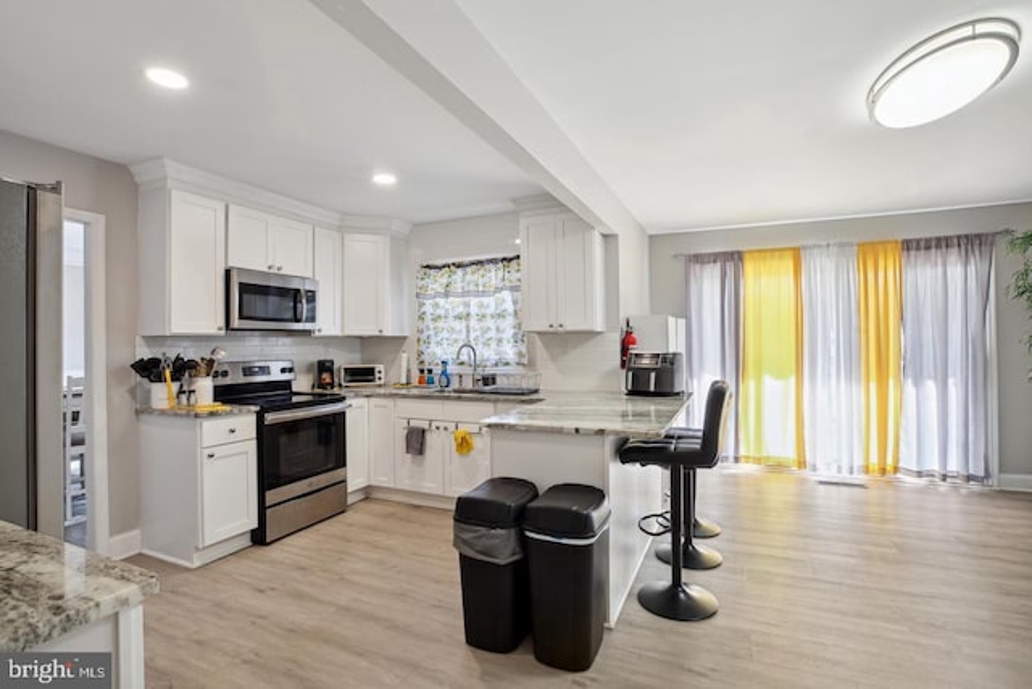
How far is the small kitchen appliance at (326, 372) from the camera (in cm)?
453.5
